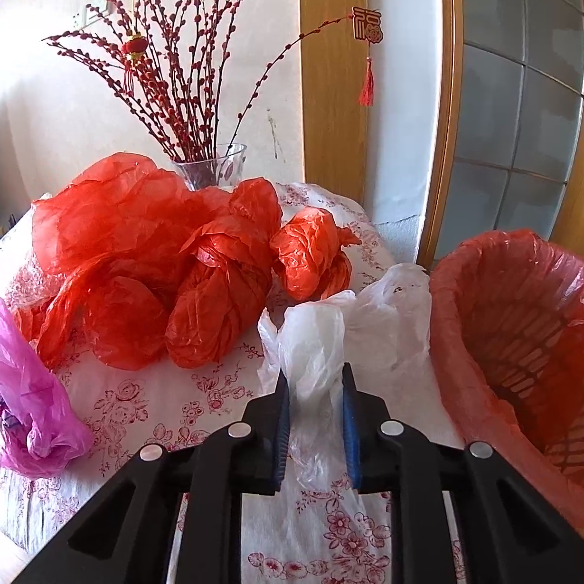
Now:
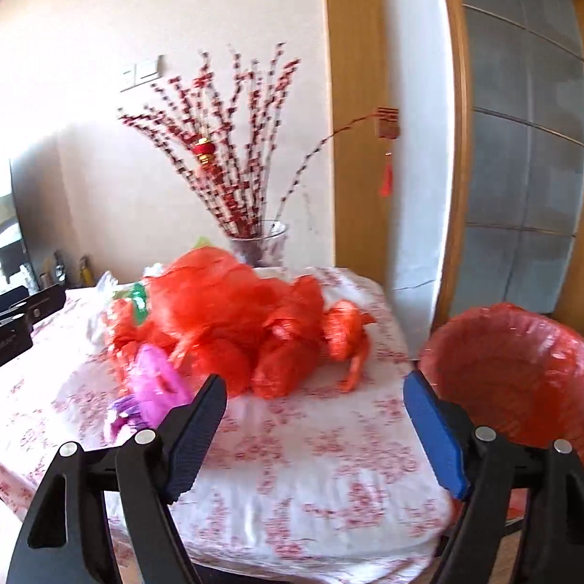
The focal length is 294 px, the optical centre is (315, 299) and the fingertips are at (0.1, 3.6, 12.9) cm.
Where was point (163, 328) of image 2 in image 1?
[50, 270]
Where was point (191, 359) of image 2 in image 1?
[80, 312]
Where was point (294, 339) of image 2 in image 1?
[227, 265]
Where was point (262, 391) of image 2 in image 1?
[180, 355]
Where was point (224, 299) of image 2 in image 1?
[134, 219]
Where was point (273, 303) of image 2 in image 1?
[206, 220]
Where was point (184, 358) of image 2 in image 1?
[70, 311]
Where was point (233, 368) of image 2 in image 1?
[138, 319]
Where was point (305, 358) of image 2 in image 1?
[246, 297]
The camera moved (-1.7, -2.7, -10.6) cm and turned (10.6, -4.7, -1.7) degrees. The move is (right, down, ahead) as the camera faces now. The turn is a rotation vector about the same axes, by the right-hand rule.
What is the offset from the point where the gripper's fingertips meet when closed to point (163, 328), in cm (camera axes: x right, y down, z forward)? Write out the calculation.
In image 1: (50, 270)
Lens distortion: too large to triangulate
Depth ≈ 25.9 cm
Right of the camera ≈ -14.9 cm
Down from the camera ≈ 2.8 cm
From the fingertips = (right, down, depth) - fingertips = (-14.9, 2.8, 25.9) - (0.1, 3.6, 12.9) = (-15.0, -0.8, 13.0) cm
Would closing now pinch that exact spot? no
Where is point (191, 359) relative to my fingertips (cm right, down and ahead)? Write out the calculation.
In image 1: (80, 312)
Lens distortion: too large to triangulate
Depth ≈ 24.5 cm
Right of the camera ≈ -11.2 cm
Down from the camera ≈ 5.4 cm
From the fingertips = (right, down, depth) - fingertips = (-11.2, 5.4, 24.5) - (0.1, 3.6, 12.9) = (-11.3, 1.8, 11.6) cm
Would closing now pinch that exact spot? no
